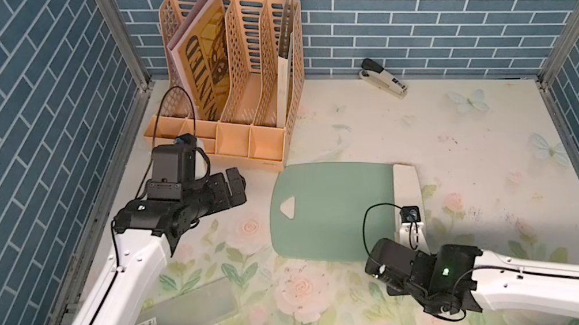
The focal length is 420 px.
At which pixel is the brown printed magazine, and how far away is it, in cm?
(199, 50), 95.4 cm
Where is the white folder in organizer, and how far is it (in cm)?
(282, 61), 85.2 cm
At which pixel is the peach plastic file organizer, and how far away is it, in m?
(246, 130), 0.998 m
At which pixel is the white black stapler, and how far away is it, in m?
(371, 71), 1.197 m
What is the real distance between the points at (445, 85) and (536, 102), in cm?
25.4
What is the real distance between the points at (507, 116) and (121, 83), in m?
1.061
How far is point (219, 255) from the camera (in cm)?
90.1
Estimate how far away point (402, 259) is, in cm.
61.9
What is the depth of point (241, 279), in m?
0.869
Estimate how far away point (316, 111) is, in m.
1.156
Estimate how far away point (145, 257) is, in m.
0.511
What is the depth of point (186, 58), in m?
0.908
